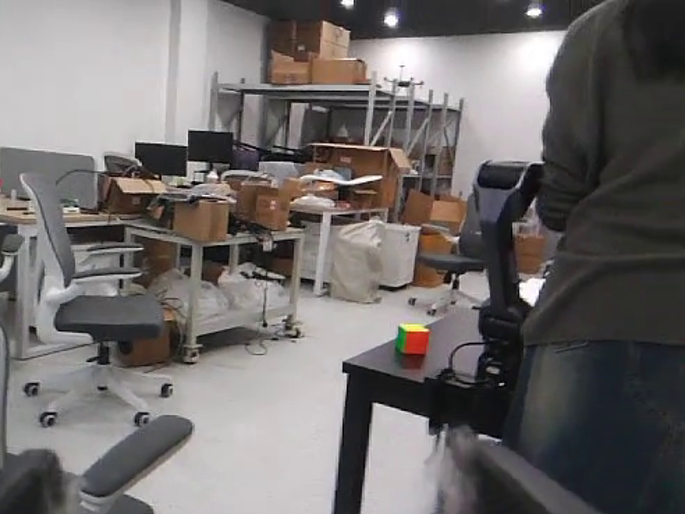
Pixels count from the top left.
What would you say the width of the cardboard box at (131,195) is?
0.25 m

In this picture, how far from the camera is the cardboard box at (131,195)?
3.60 m

